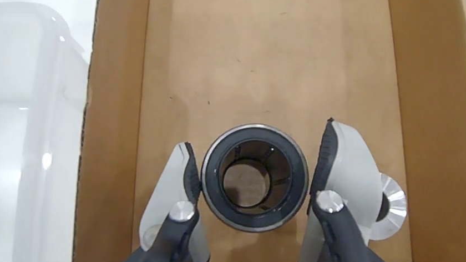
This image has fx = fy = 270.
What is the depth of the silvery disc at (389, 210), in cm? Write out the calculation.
Real span ≈ 3.3 cm
Endpoints: (385, 239), (395, 181)
Span in pixels = √((395 − 385)² + (239 − 181)²) = 59 px
Depth = focal length × real span ÷ span in pixels = 270 × 3.3 ÷ 59 = 15.1 cm
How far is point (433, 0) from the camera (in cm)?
17.8
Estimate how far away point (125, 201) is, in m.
0.169
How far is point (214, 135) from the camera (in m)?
0.197
